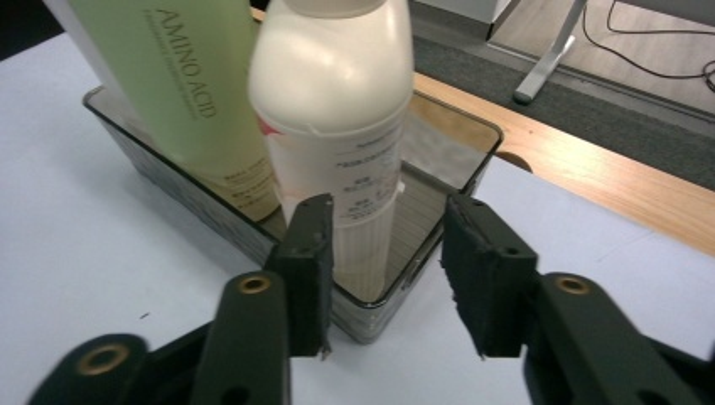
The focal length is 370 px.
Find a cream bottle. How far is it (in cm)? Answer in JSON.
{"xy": [338, 127], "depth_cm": 10.8}
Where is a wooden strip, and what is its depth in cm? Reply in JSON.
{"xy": [591, 181], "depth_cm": 33.7}
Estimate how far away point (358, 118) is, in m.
0.108
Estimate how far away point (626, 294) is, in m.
0.255
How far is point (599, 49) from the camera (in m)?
1.497
